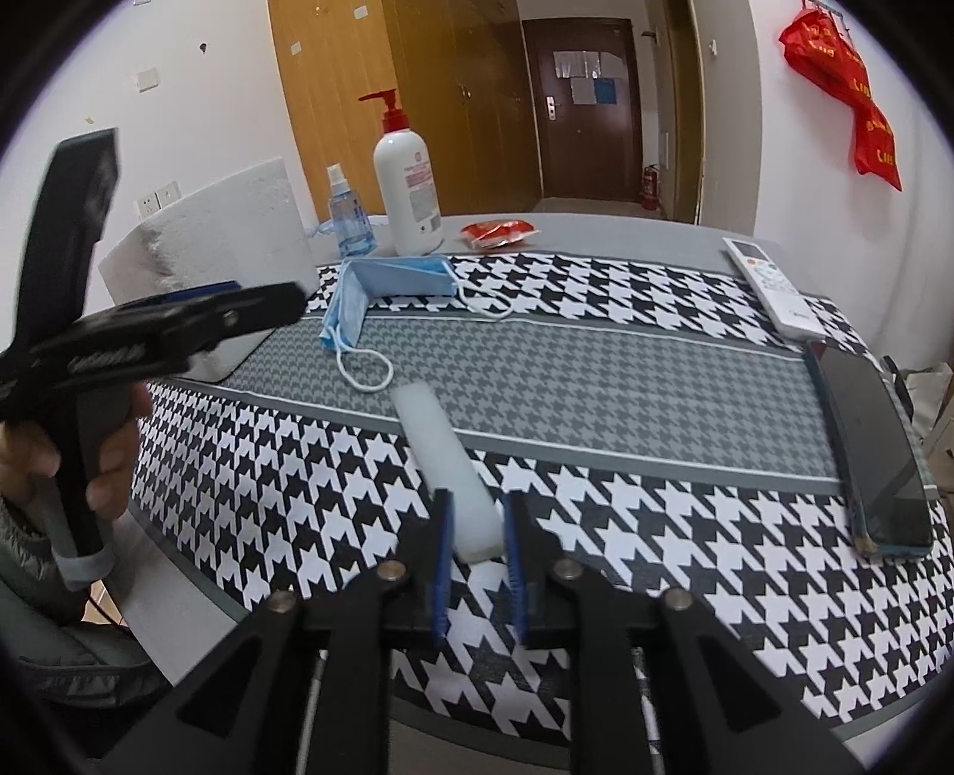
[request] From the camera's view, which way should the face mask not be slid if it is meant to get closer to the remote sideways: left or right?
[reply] left
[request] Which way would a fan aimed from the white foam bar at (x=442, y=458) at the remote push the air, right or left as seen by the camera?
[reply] right
